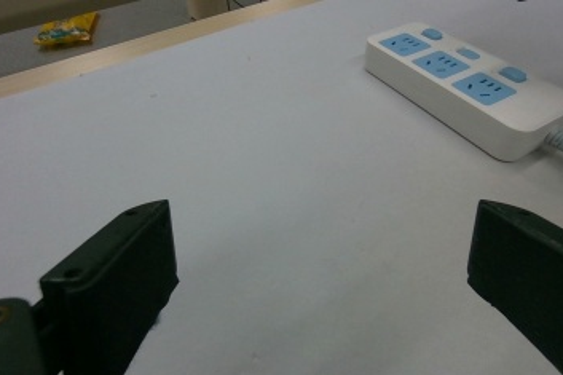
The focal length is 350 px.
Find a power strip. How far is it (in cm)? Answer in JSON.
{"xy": [498, 106], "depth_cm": 24.0}
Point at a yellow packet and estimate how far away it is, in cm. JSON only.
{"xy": [66, 31], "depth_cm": 195.4}
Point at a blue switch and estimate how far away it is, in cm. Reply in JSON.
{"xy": [509, 72], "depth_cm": 26.7}
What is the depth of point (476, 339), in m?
0.168
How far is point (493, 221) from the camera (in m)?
0.086
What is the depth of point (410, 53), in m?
0.293
